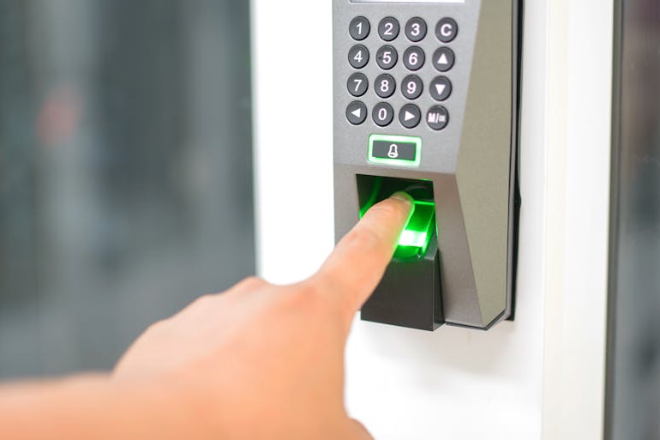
Question: Does the keypad at (404,80) surpass 10 cm in width?
a) No
b) Yes
Answer: a

Question: How far would I have to move to get from the gray device housing at (470,101) to the access control device at (431,85) in a straight line?
Answer: 1.7 cm.

